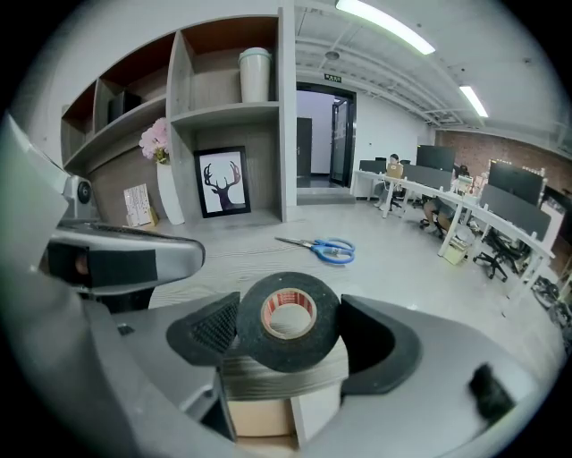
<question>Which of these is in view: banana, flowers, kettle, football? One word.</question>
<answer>Flowers</answer>
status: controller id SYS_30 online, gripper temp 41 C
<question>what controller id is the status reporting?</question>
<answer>The controller id is SYS_30.</answer>
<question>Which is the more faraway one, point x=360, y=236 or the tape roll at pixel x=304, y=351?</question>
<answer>point x=360, y=236</answer>
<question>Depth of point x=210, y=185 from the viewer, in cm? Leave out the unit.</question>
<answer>36</answer>
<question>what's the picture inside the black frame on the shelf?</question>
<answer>It's a dark silhouette of a deer head with large antlers on a white background.</answer>
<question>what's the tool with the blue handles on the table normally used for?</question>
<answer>Cutting things like paper</answer>
